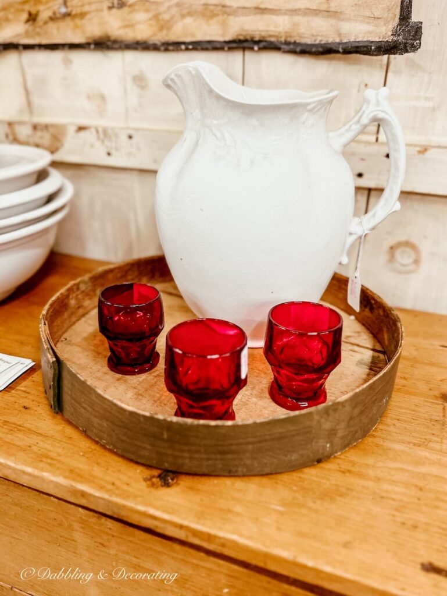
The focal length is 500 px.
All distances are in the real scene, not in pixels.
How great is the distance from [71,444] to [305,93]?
19.6 inches

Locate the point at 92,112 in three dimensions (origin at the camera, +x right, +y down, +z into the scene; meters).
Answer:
(-0.23, -0.33, 0.88)

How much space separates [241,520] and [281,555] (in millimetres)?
44

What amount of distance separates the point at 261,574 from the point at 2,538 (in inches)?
11.6

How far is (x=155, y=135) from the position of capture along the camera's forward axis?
0.83m

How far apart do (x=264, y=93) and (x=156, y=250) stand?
0.39m

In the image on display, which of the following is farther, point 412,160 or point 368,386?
point 412,160

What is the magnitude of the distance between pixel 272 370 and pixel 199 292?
5.2 inches

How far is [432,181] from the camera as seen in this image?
28.2 inches

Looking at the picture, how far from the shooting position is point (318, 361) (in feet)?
1.72

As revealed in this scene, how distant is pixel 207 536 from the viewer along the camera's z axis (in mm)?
404

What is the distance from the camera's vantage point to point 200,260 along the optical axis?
0.57m

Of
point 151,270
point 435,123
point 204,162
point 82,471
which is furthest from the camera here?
point 151,270

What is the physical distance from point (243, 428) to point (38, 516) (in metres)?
0.24

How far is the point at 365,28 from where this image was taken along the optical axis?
2.21 feet

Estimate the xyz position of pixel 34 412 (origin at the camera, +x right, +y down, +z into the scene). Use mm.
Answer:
(-208, 126, 544)

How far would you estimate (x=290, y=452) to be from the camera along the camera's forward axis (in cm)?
45

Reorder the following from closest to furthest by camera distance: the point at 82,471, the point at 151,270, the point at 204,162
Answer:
the point at 82,471
the point at 204,162
the point at 151,270

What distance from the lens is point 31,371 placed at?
2.06 ft

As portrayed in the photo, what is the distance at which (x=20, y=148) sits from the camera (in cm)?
85

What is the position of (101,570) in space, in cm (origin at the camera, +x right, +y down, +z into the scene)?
(-12, 26, 48)

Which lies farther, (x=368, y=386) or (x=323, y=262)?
(x=323, y=262)

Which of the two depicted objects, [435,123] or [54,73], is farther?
[54,73]
